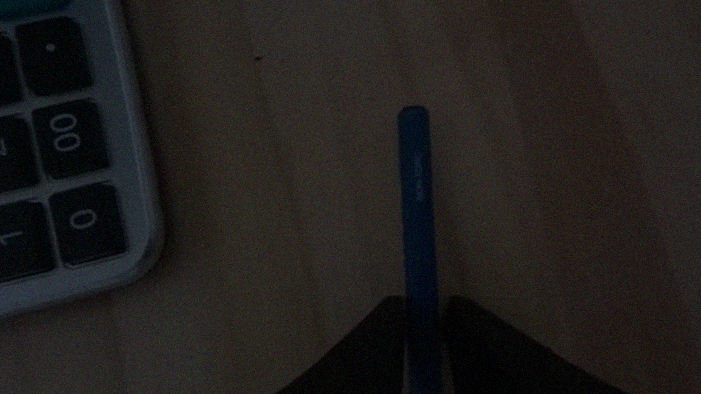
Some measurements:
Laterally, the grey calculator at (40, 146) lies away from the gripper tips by 9 centimetres to the left.
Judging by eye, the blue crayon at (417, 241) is 9 centimetres from the camera.
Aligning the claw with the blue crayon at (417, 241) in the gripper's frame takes 1 centimetre to the left and 3 centimetres up.
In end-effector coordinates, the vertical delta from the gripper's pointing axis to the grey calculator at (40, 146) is 4 centimetres up.
